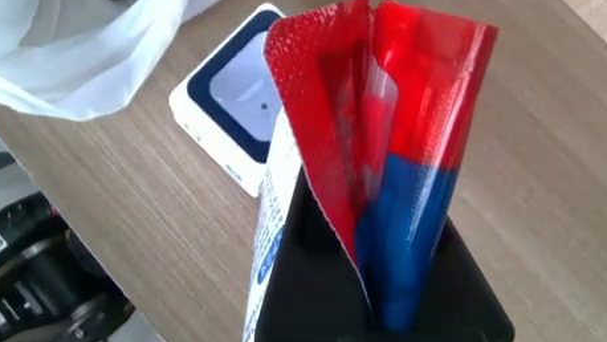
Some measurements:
Which of the two, pixel x=498, y=275 or pixel x=418, y=119, is further from the camera?

Probably pixel x=498, y=275.

For this photo, is pixel x=207, y=0 or pixel x=554, y=19 closer to the camera?

Looks like pixel x=207, y=0.

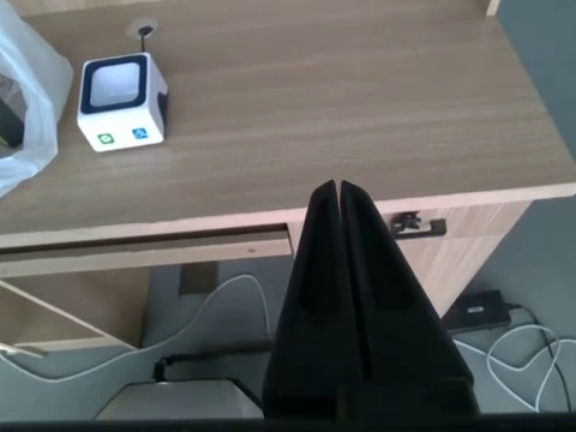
Which of the two, pixel x=125, y=216 or pixel x=95, y=385, is further from the camera?

Probably pixel x=95, y=385.

For this photo, is pixel x=475, y=118 or pixel x=447, y=286 closer to the camera?

Looks like pixel x=475, y=118.

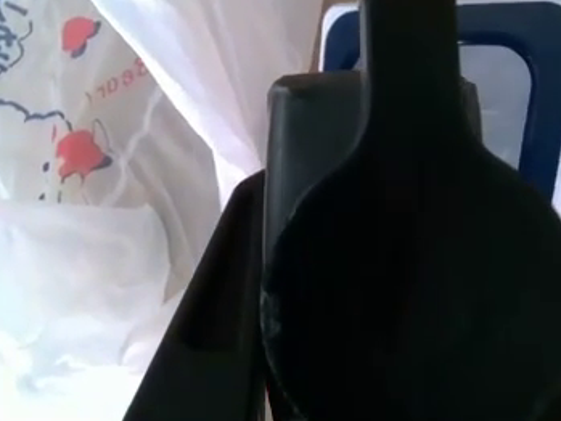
Which of the two, pixel x=217, y=415 or pixel x=13, y=198, is further from the camera?

Probably pixel x=13, y=198.

For this photo, is pixel x=524, y=110 or pixel x=196, y=155 closer to the camera?

Looks like pixel x=524, y=110.

